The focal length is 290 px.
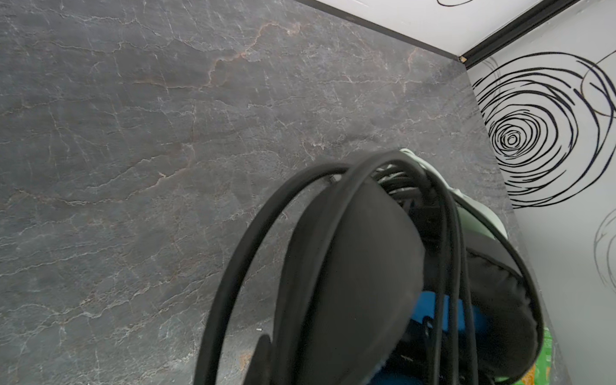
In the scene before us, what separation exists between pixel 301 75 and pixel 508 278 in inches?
12.84

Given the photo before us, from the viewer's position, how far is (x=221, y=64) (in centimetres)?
33.0

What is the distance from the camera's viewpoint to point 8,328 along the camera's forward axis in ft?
0.60

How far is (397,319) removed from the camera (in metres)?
0.07

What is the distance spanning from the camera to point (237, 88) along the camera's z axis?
1.097 feet

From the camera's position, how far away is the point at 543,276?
673 millimetres

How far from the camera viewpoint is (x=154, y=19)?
0.970 ft

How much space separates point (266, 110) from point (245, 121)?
0.114 ft

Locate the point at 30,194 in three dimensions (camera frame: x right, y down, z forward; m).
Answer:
(-0.214, 0.001, 0.204)

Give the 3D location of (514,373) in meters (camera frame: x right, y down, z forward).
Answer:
(0.125, 0.103, 0.193)

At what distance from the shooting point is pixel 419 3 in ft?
1.85

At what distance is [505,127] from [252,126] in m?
0.66

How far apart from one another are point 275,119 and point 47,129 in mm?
224

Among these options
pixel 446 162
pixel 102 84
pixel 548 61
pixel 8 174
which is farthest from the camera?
pixel 548 61

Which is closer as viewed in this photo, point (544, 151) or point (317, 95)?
point (317, 95)

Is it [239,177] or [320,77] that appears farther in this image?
[320,77]

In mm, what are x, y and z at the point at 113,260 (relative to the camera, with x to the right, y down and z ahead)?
(-160, 52, 225)

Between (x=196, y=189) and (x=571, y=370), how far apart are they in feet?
2.65

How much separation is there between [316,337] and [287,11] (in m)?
0.45

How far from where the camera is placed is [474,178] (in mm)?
598

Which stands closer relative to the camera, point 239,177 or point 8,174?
point 8,174

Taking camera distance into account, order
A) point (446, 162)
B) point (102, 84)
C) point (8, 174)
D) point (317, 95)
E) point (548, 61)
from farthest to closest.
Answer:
point (548, 61) > point (446, 162) > point (317, 95) > point (102, 84) > point (8, 174)

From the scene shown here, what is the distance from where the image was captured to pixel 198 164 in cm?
28.6
